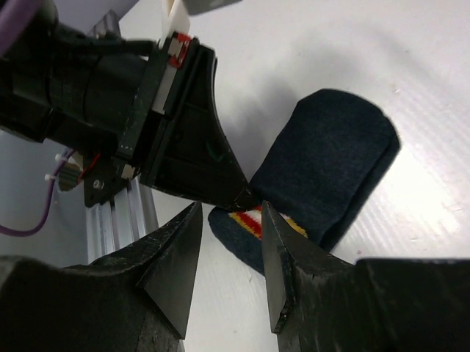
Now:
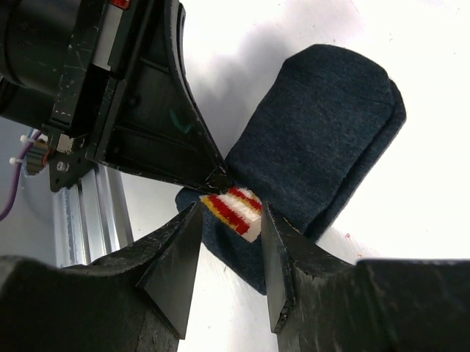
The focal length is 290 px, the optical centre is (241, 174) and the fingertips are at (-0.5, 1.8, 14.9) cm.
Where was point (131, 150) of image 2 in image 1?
[173, 176]
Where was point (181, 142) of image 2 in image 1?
[214, 169]
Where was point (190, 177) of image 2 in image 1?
[221, 198]
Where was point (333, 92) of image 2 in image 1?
[339, 126]
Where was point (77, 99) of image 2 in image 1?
[138, 136]
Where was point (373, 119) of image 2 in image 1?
[374, 147]
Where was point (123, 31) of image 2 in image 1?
[176, 84]
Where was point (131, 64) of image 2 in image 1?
[179, 108]
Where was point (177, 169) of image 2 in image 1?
[210, 191]
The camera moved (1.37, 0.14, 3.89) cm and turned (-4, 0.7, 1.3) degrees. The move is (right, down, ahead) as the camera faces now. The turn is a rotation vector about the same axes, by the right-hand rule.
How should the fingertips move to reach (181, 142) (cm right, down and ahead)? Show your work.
Match in image 1: (214, 169)
Lens distortion: small
With the camera's turn undone = (214, 169) rotated by (4, -0.7, -1.3) degrees = (210, 149)
Shift in x = 210 − 181 = 29 px
Pixels from centre = 210 − 241 = -31 px
Depth = (focal length × move right − pixels from centre × move ahead) ÷ shift = (290 × 1.37 − (-31) × 3.89) ÷ 29 = (397.3 − (-120.59)) ÷ 29 = 517.89 ÷ 29 = 17.9 cm
Right of the camera = (x − centre x) × depth ÷ focal length = (181 − 241) × 17.9 ÷ 290 = -3.7 cm
Down from the camera = (y − centre y) × depth ÷ focal length = (142 − 174) × 17.9 ÷ 290 = -2.0 cm
From the fingertips = (right, down, depth) − fingertips = (-3.7, -2.0, 17.9) − (-0.5, 1.8, 14.9) = (-3.2, -3.8, 3.0) cm
Between the fingers? no
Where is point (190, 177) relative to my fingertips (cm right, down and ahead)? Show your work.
Match in image 1: (221, 198)
Lens distortion: small
With the camera's turn undone = (221, 198) rotated by (4, -0.7, -1.3) degrees = (218, 178)
Shift in x = 218 − 190 = 28 px
Pixels from centre = 218 − 241 = -23 px
Depth = (focal length × move right − pixels from centre × move ahead) ÷ shift = (290 × 1.37 − (-23) × 3.89) ÷ 28 = (397.3 − (-89.47)) ÷ 28 = 486.77 ÷ 28 = 17.4 cm
Right of the camera = (x − centre x) × depth ÷ focal length = (190 − 241) × 17.4 ÷ 290 = -3.1 cm
Down from the camera = (y − centre y) × depth ÷ focal length = (177 − 174) × 17.4 ÷ 290 = 0.2 cm
From the fingertips = (right, down, depth) − fingertips = (-3.1, 0.2, 17.4) − (-0.5, 1.8, 14.9) = (-2.6, -1.6, 2.5) cm
Between the fingers? no
